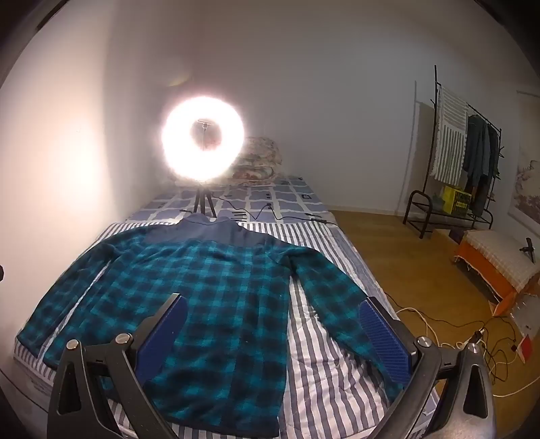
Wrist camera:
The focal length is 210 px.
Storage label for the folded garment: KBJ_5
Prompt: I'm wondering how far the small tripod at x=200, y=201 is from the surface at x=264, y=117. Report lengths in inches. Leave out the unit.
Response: 42.2

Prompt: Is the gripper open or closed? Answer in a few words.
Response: It is wide open.

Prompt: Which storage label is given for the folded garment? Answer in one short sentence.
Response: The storage label for the folded garment is KBJ_5.

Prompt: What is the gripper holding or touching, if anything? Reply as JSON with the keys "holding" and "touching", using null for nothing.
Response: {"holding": null, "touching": null}

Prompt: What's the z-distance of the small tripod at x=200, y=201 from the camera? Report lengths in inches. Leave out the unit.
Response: 31.6

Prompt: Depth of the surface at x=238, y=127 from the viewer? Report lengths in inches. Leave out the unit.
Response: 29.0

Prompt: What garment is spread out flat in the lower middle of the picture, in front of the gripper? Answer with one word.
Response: Shirt

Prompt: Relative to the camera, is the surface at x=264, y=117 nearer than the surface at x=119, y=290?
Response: no

